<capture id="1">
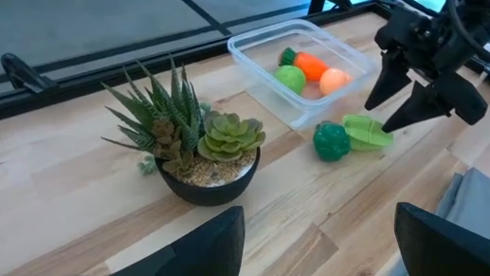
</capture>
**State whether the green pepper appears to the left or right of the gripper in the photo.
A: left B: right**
B

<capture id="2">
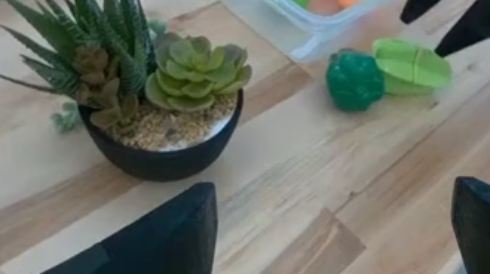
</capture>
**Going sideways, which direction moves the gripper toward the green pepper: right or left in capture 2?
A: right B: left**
A

